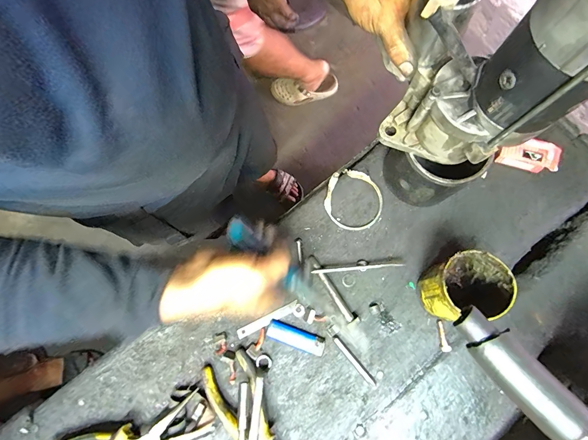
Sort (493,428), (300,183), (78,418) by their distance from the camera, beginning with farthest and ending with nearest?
1. (300,183)
2. (78,418)
3. (493,428)

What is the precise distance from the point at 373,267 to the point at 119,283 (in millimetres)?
309

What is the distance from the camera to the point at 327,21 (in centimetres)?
133.6

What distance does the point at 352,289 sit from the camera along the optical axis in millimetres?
451

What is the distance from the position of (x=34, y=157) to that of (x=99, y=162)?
0.049 meters

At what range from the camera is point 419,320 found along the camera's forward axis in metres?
0.429

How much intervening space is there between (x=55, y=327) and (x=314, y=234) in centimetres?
30.8

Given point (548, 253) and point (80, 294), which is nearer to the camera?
point (80, 294)

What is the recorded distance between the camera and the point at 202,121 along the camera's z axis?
0.330m

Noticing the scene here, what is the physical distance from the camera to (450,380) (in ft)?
1.336

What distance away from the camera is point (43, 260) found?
0.996ft

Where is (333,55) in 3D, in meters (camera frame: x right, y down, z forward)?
(0.175, -0.712, 1.333)

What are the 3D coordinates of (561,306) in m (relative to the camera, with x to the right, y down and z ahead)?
(0.364, 0.116, 0.415)

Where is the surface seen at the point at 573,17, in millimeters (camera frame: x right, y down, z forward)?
(163, -118, 172)

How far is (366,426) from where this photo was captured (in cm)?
40.5

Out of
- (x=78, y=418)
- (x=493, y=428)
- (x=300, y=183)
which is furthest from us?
(x=300, y=183)

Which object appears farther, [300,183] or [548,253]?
[300,183]

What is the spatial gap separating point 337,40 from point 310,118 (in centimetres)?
37.2

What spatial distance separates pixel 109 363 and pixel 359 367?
1.099ft

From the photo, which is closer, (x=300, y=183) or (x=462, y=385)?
(x=462, y=385)

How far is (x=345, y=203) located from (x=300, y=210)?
0.226 feet

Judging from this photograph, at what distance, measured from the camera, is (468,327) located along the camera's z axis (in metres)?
0.214

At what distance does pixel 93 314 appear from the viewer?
11.72 inches
